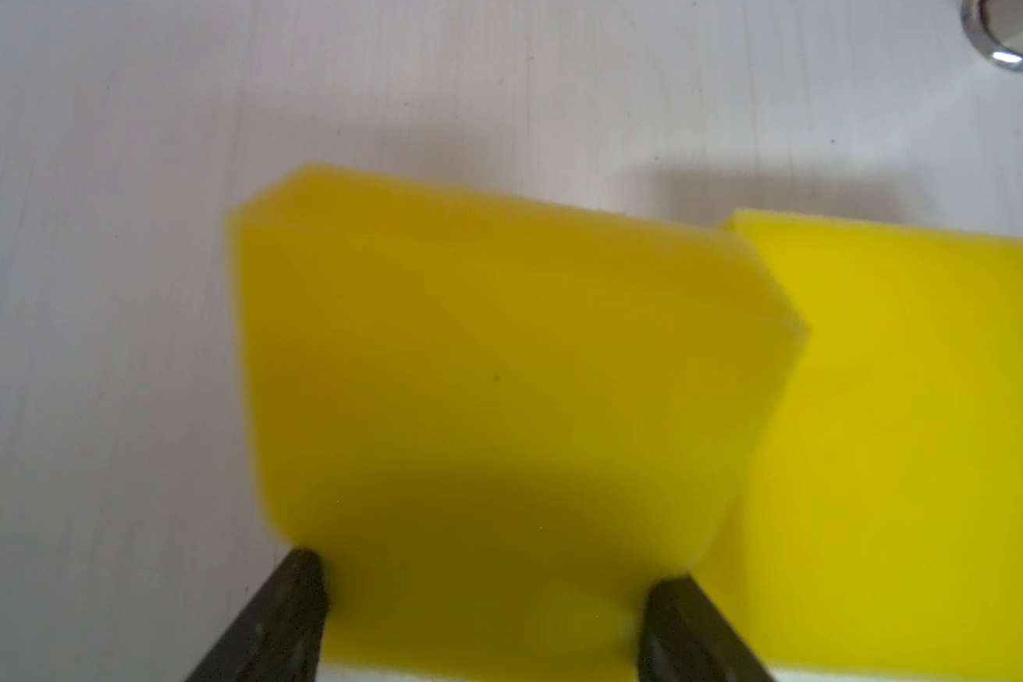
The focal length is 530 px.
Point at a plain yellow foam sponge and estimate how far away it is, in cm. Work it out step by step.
Location: (517, 368)
Opposite edges: (250, 404), (739, 483)
Size in the image = √((739 − 250)² + (483 − 404)²) = 495 px
Actual size ≈ 6.8 cm
Distance from the camera = focal length × actual size / size in the image = 530 × 6.8 / 495 = 7.3 cm
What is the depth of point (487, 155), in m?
0.15
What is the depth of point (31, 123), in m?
0.15
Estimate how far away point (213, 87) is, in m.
0.16
